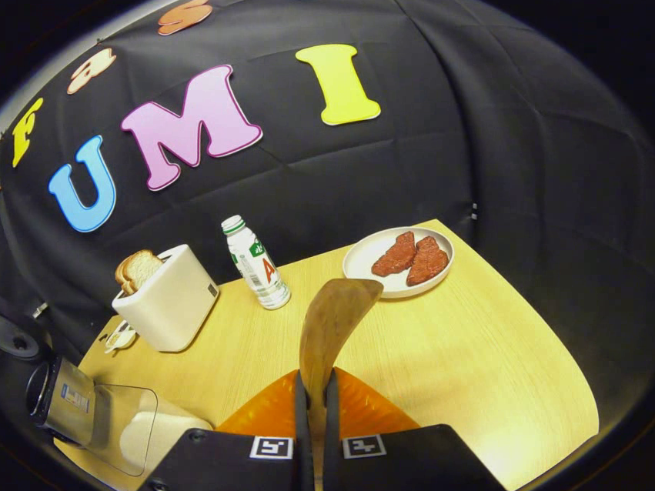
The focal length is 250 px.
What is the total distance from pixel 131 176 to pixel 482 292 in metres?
0.871

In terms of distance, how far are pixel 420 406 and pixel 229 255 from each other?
0.635 m

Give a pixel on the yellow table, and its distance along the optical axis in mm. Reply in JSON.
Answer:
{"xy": [474, 365], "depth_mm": 213}

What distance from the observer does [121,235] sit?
57.6 centimetres

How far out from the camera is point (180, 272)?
1.439ft

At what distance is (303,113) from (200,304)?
56.6 cm

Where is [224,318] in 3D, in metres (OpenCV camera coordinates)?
(-0.210, 0.169, 0.453)

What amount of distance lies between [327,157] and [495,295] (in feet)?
1.681

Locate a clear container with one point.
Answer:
(125, 425)

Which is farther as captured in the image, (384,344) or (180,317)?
(180,317)

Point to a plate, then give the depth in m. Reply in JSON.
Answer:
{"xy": [359, 264], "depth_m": 0.462}

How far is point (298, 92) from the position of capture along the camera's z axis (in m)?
0.508

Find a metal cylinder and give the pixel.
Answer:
[63,399]

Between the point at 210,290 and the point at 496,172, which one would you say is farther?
the point at 496,172

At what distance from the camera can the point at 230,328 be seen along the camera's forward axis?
1.377ft

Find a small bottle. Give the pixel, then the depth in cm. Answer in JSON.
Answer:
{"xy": [255, 262], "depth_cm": 39.0}

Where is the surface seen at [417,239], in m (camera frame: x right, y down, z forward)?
(0.178, -0.015, 0.468)

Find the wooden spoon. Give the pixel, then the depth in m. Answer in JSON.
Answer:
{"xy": [332, 325], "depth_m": 0.105}

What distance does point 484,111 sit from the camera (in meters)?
0.501

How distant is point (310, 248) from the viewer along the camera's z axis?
2.300 ft

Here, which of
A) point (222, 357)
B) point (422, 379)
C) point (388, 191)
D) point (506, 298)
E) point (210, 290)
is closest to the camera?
point (422, 379)

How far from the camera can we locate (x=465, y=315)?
0.286 metres

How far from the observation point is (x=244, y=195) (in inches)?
23.88
